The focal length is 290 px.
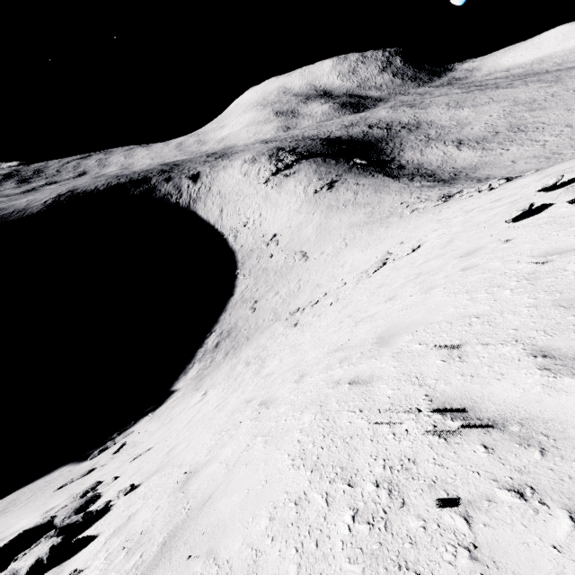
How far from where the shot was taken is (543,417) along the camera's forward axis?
2283mm

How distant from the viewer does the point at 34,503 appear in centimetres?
1353

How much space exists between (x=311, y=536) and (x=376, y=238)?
3086 cm

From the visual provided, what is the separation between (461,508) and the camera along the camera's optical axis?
6.40 feet

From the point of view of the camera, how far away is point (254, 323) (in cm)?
3097

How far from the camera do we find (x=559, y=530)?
161 centimetres

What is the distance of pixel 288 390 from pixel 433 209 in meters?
27.7

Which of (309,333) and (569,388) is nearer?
(569,388)

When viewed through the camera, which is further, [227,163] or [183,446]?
[227,163]

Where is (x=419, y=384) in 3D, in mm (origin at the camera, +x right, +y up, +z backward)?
(1551, -1149, -3389)

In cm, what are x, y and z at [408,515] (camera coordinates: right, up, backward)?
(87, -164, -207)

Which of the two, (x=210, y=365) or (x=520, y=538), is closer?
(x=520, y=538)

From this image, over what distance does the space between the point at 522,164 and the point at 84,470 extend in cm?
5737

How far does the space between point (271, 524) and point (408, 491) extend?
4.05ft

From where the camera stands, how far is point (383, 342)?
16.6ft

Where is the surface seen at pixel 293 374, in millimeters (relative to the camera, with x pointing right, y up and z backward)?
(165, -2455, -8141)

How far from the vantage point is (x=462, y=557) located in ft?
5.58

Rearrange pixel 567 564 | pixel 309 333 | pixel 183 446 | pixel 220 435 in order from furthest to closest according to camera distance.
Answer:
pixel 309 333, pixel 183 446, pixel 220 435, pixel 567 564

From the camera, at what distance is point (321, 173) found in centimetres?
5575

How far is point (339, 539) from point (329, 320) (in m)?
13.3

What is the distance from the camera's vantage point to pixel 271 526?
2529 mm

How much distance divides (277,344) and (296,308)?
658 cm

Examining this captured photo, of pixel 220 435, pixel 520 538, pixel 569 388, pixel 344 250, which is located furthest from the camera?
pixel 344 250
